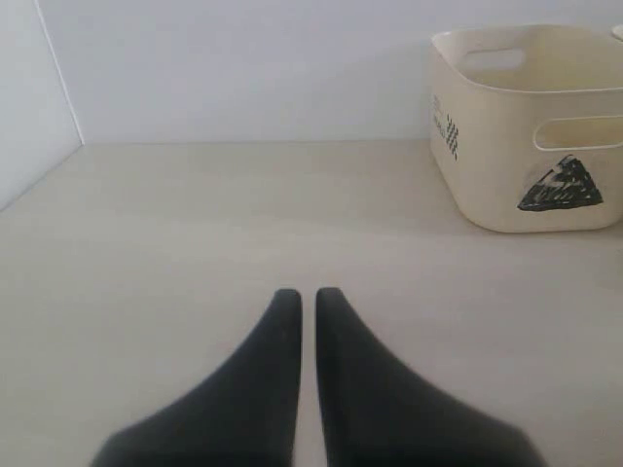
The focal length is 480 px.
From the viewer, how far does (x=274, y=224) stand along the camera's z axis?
1.619 feet

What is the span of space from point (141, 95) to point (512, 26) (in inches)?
18.87

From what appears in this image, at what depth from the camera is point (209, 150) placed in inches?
26.32

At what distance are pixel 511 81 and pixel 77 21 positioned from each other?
55.1 centimetres

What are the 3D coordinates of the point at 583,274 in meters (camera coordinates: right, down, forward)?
(0.226, 0.052, 0.399)

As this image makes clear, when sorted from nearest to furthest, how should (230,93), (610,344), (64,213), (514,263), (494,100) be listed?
(610,344)
(494,100)
(514,263)
(64,213)
(230,93)

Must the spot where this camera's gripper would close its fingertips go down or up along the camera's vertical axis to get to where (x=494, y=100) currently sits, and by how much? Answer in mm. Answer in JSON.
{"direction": "up", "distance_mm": 120}

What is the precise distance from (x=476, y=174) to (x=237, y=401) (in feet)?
1.325

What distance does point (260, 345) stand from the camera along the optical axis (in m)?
0.086

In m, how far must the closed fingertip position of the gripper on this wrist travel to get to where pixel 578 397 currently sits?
0.259

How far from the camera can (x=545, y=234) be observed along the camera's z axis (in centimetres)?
45.0

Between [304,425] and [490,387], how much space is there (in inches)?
4.79

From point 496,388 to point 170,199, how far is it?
39.0 centimetres

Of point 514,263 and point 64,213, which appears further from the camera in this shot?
point 64,213

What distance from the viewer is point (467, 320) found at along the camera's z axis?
0.362 meters

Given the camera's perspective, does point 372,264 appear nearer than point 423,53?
Yes

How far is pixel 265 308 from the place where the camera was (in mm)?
386

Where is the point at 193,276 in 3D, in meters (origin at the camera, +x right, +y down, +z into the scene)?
(-0.103, 0.058, 0.427)

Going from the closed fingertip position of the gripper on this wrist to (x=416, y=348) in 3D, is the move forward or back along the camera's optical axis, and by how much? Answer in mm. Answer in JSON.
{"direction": "forward", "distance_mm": 222}

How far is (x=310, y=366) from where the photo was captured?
0.118m

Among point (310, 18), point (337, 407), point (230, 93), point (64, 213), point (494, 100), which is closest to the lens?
point (337, 407)

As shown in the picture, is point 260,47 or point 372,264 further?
point 260,47

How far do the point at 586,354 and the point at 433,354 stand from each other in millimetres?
102

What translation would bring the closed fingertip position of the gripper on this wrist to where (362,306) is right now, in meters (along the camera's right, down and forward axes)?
(0.041, 0.044, 0.262)

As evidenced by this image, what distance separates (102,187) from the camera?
59.0 cm

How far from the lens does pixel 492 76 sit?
0.602 meters

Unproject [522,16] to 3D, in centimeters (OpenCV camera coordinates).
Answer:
(24.8, -22.8, 56.3)
